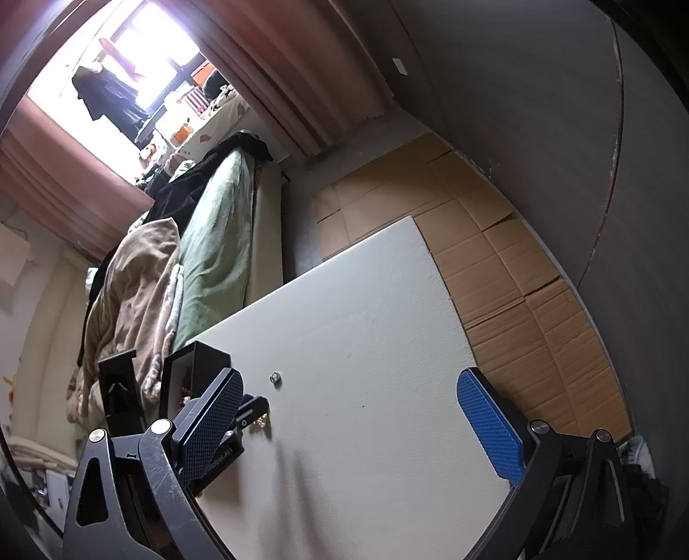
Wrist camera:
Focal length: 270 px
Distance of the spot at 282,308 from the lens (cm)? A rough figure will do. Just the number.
33
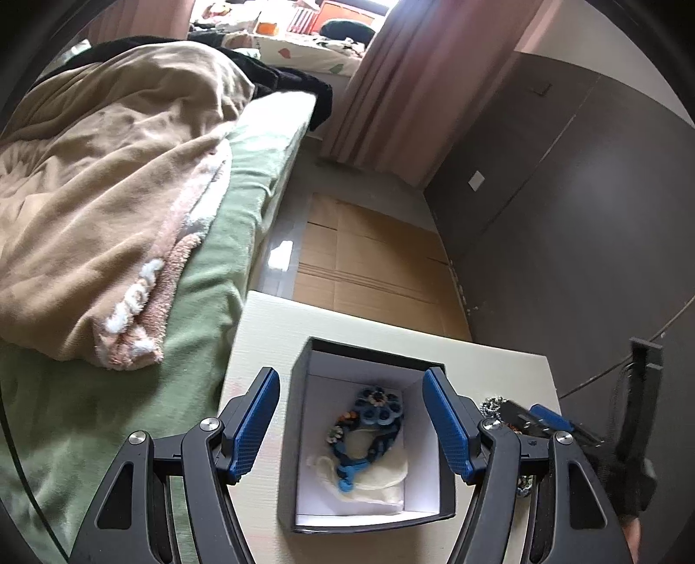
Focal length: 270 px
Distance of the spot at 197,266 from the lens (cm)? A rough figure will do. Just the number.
23
